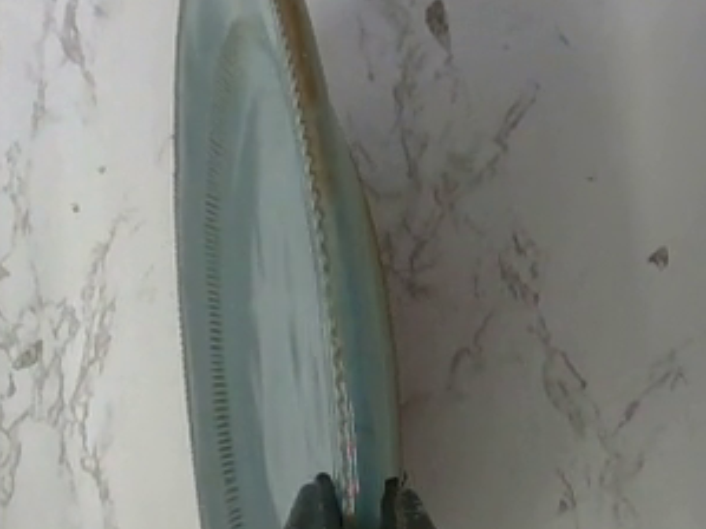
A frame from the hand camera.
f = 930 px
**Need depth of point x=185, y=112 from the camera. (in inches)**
About 10.5 inches.

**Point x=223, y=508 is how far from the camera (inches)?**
About 10.1 inches.

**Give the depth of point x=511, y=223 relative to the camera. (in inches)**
About 9.8 inches.

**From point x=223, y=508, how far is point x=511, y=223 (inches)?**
About 4.4 inches.

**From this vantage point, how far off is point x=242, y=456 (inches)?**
About 10.1 inches.

